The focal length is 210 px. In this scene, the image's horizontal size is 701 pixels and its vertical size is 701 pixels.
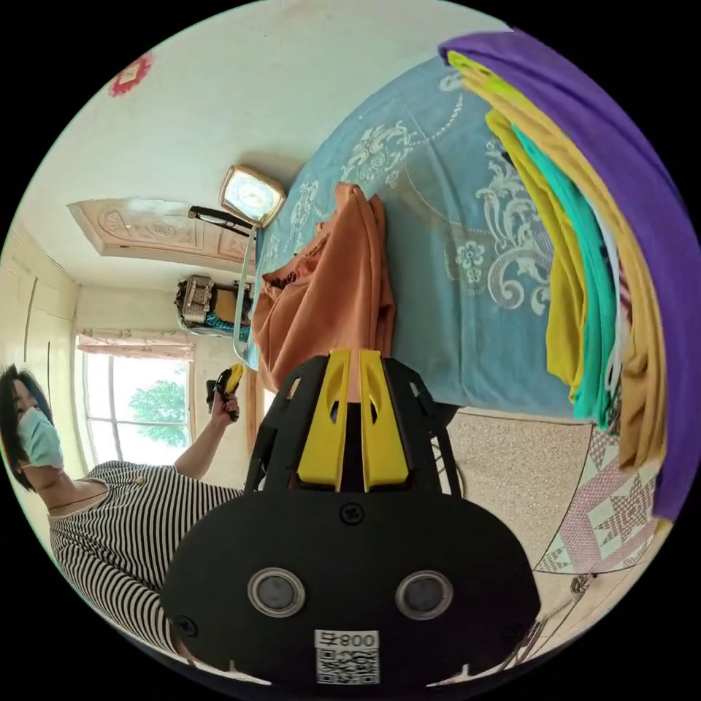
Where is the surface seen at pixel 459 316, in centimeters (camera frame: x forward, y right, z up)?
(25.3, 14.3, 5.3)

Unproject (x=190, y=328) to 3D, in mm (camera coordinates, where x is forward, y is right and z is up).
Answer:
(2424, -2370, 403)

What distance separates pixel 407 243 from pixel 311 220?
0.542 m

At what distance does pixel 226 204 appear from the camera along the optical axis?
3.444 ft

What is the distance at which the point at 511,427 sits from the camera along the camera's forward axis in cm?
67.2

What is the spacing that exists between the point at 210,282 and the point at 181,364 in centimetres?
160.7

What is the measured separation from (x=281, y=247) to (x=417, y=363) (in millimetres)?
993

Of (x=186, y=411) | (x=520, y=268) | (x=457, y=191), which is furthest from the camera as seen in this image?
(x=186, y=411)

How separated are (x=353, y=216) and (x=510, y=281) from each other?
0.287 m

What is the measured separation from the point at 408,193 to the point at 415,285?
0.690 feet

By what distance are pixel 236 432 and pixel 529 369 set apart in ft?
13.444

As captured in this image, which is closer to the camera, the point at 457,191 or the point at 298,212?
the point at 457,191

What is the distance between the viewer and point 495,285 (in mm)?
216

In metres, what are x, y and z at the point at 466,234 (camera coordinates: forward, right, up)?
(0.245, 0.166, 0.179)

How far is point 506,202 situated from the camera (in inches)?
7.40

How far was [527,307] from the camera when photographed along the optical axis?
0.184 metres

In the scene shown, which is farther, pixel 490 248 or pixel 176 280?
pixel 176 280

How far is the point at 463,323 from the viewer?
248 mm

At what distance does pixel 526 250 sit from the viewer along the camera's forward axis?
0.179 meters

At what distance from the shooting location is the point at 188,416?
280.7cm

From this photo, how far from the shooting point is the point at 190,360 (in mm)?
2834

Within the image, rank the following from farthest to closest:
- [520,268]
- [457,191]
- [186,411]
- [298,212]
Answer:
1. [186,411]
2. [298,212]
3. [457,191]
4. [520,268]
